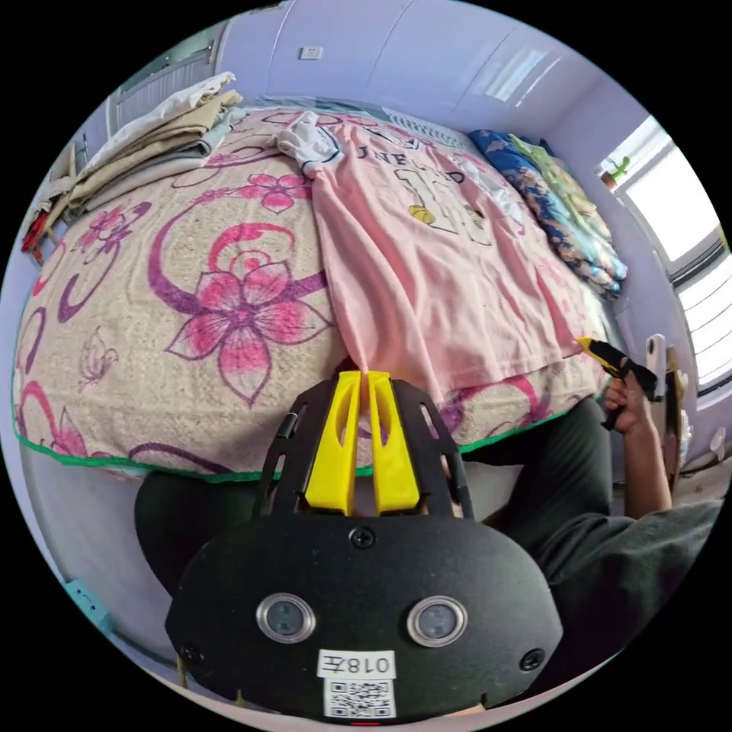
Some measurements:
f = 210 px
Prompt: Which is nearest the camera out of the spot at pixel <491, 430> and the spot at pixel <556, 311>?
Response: I'd say the spot at pixel <491, 430>.

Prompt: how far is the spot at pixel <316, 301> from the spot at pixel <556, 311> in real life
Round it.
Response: Approximately 21 inches.

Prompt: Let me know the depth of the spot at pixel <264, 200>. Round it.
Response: I'd estimate 9 inches.

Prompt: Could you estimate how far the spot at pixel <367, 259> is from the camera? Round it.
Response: Looks like 9 inches.

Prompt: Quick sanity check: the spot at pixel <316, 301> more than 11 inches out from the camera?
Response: no

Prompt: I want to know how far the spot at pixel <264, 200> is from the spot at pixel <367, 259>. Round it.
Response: Looks like 8 inches.

